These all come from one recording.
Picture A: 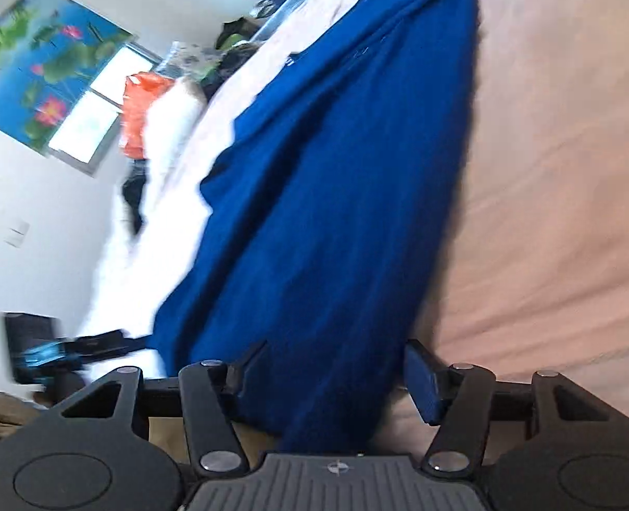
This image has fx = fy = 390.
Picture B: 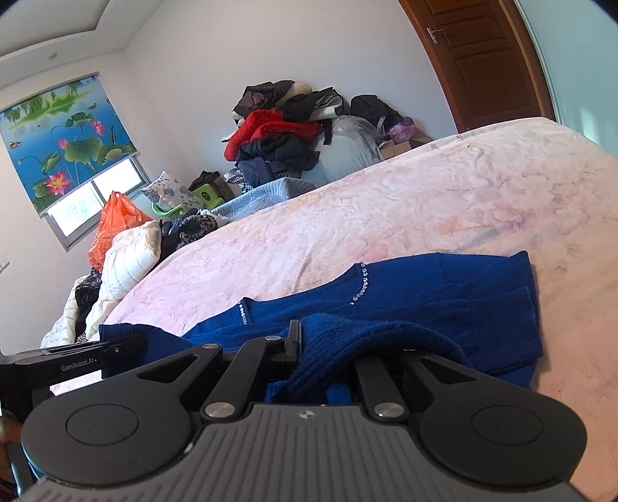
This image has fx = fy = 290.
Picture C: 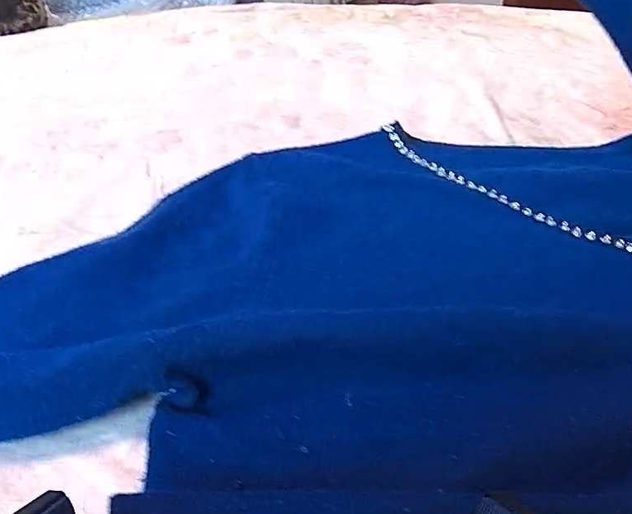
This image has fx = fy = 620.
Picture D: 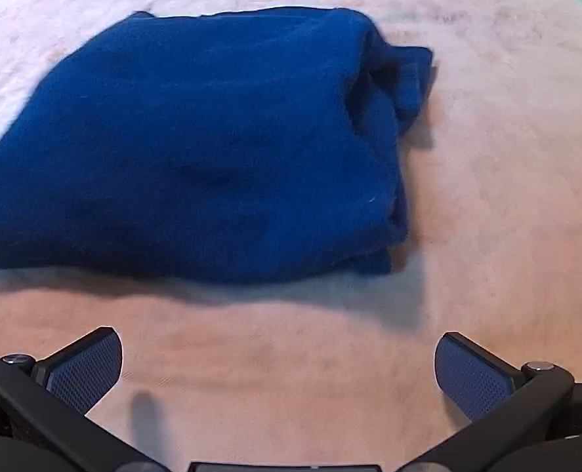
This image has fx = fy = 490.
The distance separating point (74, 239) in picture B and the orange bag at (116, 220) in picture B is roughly 124.2 cm.
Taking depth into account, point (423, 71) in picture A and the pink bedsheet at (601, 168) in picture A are 16.3 cm apart.
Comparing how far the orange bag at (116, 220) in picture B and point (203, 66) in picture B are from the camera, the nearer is the orange bag at (116, 220) in picture B.
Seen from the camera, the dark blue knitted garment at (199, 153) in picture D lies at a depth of 20.8 cm.
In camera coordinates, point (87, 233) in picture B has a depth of 195.6 cm.
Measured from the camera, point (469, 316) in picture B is 20.8 cm away.
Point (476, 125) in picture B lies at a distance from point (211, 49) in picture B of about 243.0 cm.
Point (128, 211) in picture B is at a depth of 116.7 cm.
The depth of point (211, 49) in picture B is 207.1 cm.
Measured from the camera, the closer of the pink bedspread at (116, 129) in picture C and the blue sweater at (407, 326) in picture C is the blue sweater.
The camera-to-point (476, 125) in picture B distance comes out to 181.8 cm.
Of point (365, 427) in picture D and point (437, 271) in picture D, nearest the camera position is point (365, 427) in picture D.
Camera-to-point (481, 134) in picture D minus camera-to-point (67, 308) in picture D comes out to 8.6 cm.
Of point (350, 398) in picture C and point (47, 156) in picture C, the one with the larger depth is point (47, 156) in picture C.
